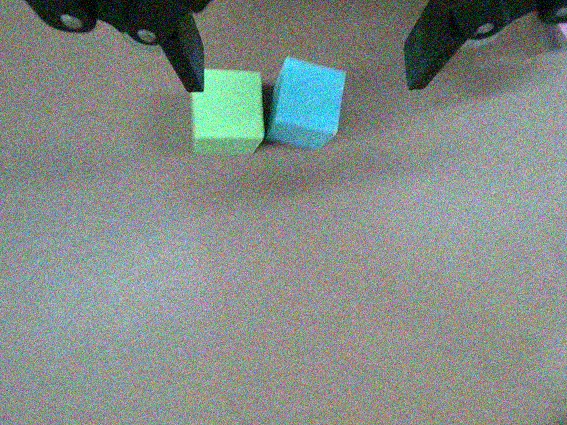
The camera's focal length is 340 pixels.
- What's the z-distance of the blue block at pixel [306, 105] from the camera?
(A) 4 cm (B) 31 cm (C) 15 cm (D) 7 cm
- B
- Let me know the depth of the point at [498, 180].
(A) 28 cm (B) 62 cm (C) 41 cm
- C
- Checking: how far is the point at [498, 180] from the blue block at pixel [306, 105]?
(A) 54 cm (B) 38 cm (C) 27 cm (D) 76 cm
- C
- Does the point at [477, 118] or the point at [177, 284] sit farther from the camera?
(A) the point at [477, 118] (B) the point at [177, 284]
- A
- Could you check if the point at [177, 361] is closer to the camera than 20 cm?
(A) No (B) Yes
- A
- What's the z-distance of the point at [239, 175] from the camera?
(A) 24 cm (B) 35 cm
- B
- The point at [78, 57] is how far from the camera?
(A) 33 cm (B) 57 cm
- A
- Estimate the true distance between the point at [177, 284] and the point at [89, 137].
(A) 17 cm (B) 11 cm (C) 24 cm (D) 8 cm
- A
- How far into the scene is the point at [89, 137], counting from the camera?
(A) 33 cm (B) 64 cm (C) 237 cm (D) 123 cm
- A
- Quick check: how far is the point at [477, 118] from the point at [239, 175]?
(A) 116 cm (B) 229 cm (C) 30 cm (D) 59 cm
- C
